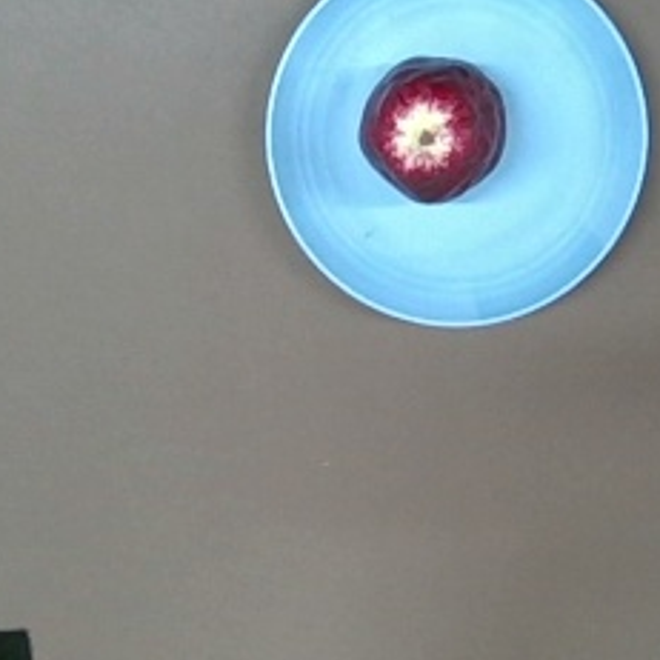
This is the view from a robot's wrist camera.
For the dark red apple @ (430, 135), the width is 2.6 inches.
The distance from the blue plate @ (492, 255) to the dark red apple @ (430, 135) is 4.2 inches.
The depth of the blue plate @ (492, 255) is 23.7 inches.
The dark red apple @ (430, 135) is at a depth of 20.3 inches.
